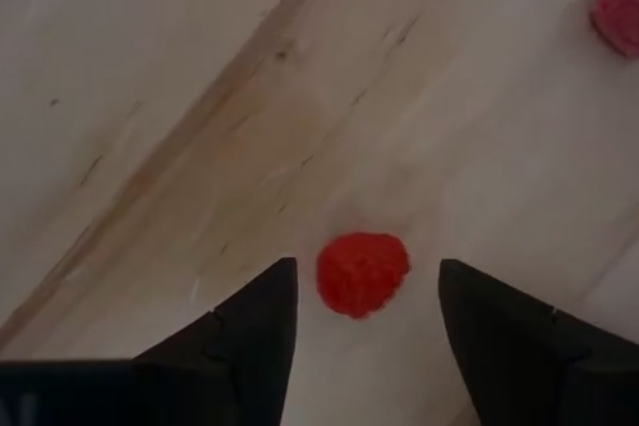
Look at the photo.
the small red berry at (362,273) real width: 2.4 cm.
the small red berry at (362,273) z distance from camera: 11.2 cm.
